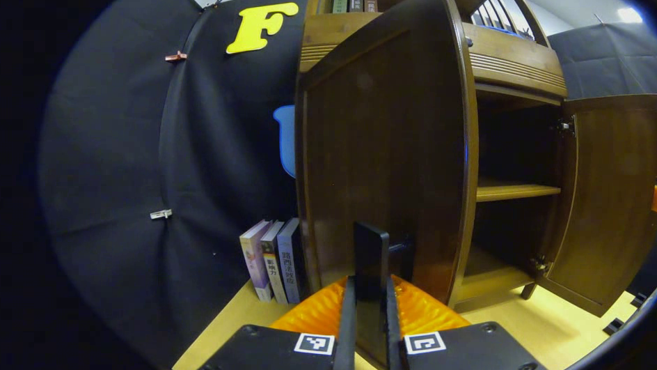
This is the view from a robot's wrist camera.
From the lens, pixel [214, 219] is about 83.9 cm away.
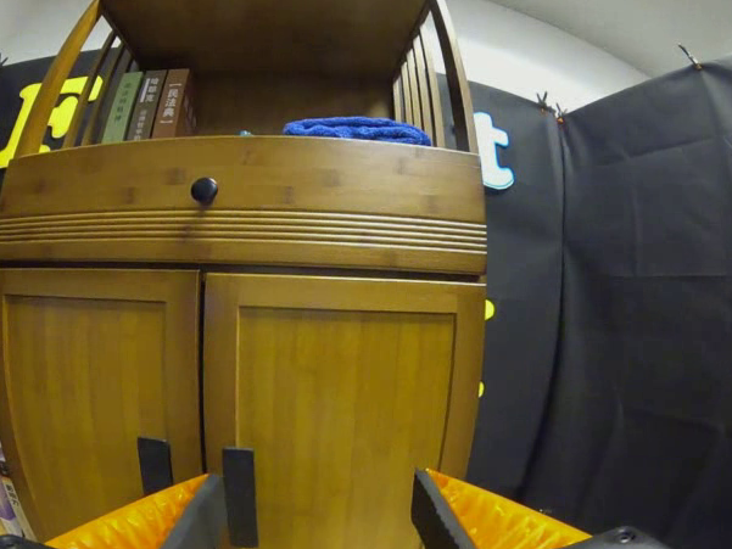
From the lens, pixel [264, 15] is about 56.2 cm away.
